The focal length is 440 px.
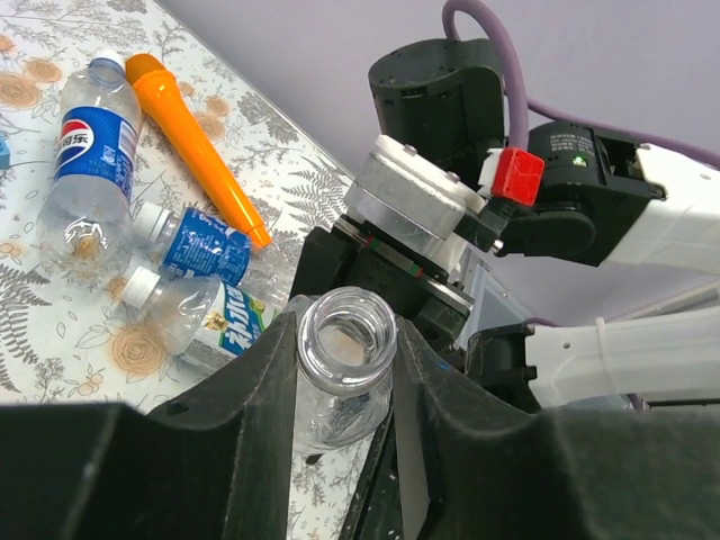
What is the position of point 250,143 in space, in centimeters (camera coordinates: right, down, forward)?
(-12.4, -16.1, 54.2)

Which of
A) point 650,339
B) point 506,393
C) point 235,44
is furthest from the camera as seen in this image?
point 235,44

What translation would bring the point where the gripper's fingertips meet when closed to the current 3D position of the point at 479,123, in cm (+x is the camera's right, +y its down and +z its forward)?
(7.0, -9.9, 8.6)

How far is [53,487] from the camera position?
0.03 m

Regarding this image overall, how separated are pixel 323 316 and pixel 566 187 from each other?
16.7cm

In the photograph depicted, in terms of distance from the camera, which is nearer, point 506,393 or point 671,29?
point 506,393

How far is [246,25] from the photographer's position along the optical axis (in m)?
0.58

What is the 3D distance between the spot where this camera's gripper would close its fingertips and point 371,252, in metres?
0.07

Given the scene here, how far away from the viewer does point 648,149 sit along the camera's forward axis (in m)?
0.27

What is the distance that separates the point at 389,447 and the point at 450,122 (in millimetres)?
348

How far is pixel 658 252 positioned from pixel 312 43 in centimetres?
48.6

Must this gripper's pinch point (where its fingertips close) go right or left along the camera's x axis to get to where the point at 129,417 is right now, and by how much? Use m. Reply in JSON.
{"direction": "left", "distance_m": 0.019}

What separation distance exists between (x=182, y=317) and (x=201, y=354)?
0.03m

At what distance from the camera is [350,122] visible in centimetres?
62.9

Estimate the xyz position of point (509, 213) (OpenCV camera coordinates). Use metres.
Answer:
(0.059, -0.023, 0.165)

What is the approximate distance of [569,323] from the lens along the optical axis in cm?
75.5

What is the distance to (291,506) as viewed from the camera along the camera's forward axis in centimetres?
37.4

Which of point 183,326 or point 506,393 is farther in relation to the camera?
point 506,393

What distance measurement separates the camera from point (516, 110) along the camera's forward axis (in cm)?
17.4

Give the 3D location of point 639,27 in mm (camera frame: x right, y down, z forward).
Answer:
(303, -259, 458)

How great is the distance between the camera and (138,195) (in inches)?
16.54

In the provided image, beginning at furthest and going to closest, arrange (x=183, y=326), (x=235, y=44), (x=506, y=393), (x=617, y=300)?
(x=617, y=300), (x=235, y=44), (x=506, y=393), (x=183, y=326)

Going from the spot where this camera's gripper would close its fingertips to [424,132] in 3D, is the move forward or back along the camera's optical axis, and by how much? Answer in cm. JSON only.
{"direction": "forward", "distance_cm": 8.8}

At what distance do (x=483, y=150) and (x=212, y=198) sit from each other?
11.94 inches

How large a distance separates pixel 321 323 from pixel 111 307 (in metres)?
0.29

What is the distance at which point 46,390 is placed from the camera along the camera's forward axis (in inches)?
12.16
